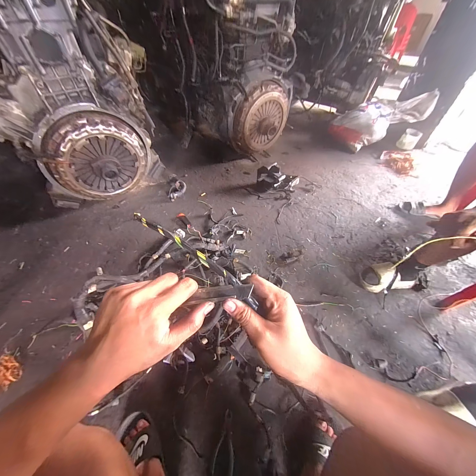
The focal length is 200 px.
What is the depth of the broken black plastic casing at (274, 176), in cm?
142.5
